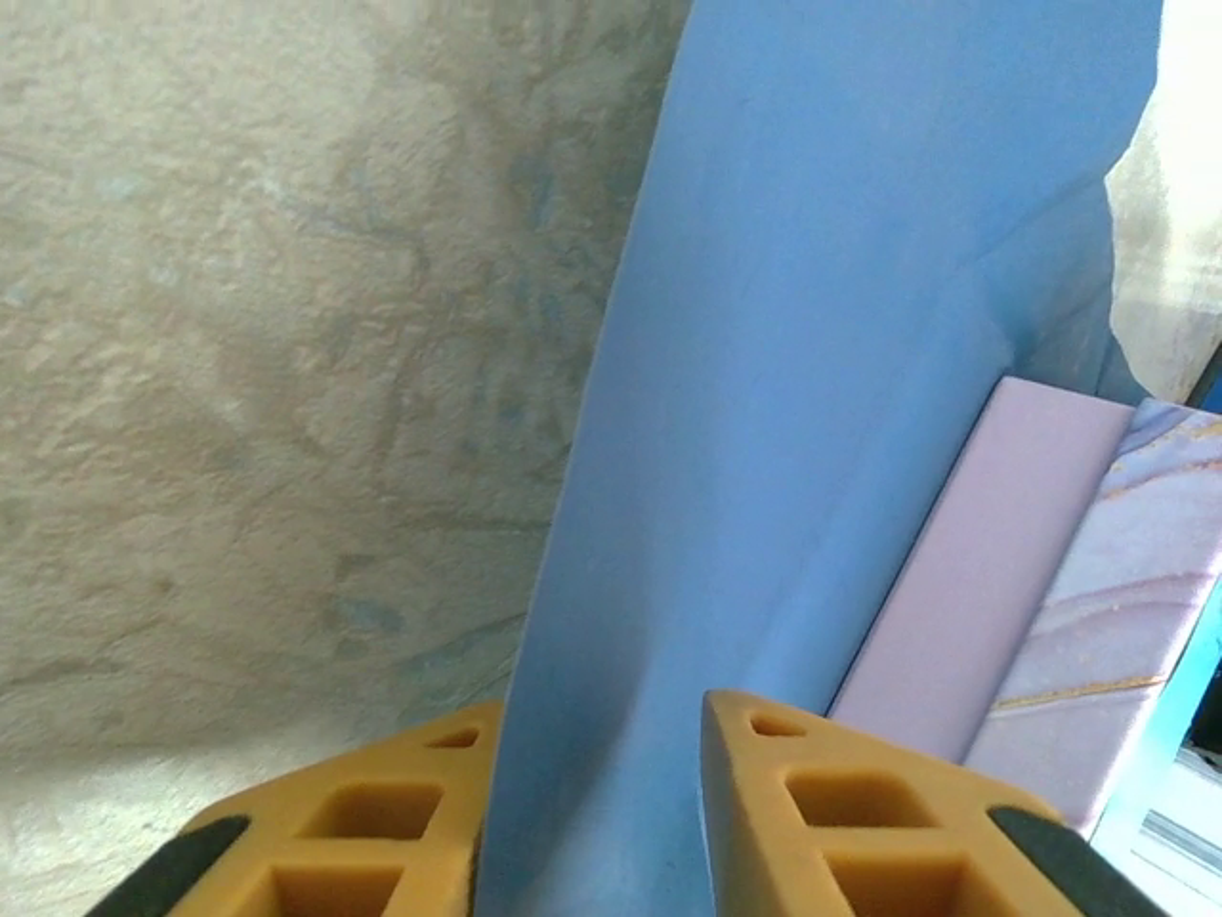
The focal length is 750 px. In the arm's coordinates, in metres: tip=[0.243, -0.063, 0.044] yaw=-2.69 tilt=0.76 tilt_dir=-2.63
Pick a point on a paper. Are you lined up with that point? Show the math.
Paper: pixel (821, 346)
Where the gripper would land if it went straight down: (463, 610)
Error right in the image: about 0.080 m
Error up in the image: about 0.030 m
Image right, in the arm's axes = (cos(yaw), sin(yaw)) = (cos(-2.69), sin(-2.69)) = (-0.900, -0.436)
Image up, in the arm's axes = (-sin(yaw), cos(yaw)) = (0.436, -0.900)
Move = error right * image right + error up * image up = 0.080 * (-0.900, -0.436) + 0.030 * (0.436, -0.900) = (-0.059, -0.062) m
Target = tip + move = (0.243, -0.063) + (-0.059, -0.062) = (0.184, -0.125) m
Length of the move = sqrt((-0.059)^2 + (-0.062)^2) = 0.086 m
Lined up (within 0.02 m)? 0.086 >= 0.02, so no
